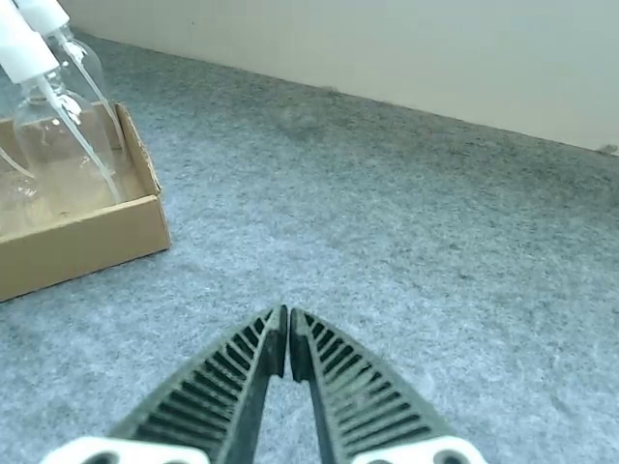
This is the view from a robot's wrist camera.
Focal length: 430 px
So how far is the spot at pixel column 326, row 50 from the spot at pixel column 342, row 307?
1. 308 mm 2. 452 mm
-> 1
Determine whether the spot at pixel column 193, row 423 or the spot at pixel column 210, row 20 is closer to the camera.
1. the spot at pixel column 193, row 423 2. the spot at pixel column 210, row 20
-> 1
Distance of the spot at pixel column 567, row 316 from the lens?
1. 485 mm 2. 122 mm 3. 243 mm
-> 3
How far away does the spot at pixel column 219, row 174 sit from the point where this was shot?
1. 345 mm 2. 90 mm 3. 221 mm 4. 141 mm
-> 1
distance from camera to the spot at pixel column 452, row 69?
1. 1094 mm 2. 403 mm 3. 664 mm 4. 1803 mm
-> 2
